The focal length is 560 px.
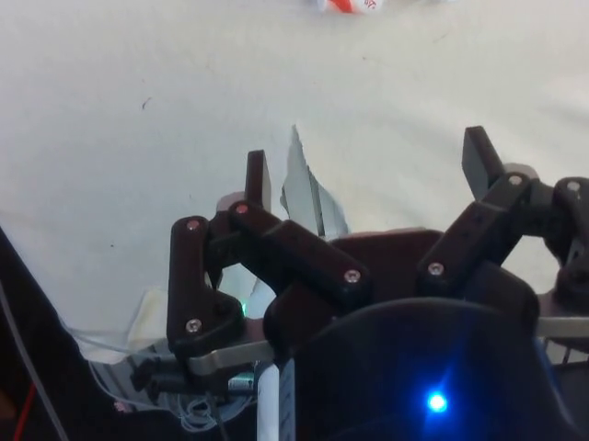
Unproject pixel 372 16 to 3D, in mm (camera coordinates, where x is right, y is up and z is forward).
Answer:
(71, 200, 528)

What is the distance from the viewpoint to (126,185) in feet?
2.121

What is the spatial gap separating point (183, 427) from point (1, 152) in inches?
23.59

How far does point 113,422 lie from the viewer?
1052mm

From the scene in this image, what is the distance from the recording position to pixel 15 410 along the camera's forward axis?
1026 millimetres

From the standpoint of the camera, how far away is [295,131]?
0.605m

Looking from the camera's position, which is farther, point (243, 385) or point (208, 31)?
point (243, 385)

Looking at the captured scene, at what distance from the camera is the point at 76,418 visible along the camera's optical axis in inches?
41.71

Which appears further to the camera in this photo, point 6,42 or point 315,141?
point 315,141

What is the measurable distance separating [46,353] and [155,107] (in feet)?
1.950

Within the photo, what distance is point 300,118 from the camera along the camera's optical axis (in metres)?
0.596

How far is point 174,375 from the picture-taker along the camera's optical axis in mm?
863

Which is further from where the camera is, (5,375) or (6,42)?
(5,375)

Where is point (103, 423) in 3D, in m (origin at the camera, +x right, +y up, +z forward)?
(-0.364, -0.365, 1.066)

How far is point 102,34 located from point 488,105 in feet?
1.289

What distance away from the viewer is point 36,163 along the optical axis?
0.622m

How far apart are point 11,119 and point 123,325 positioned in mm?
344

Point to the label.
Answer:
(351, 6)
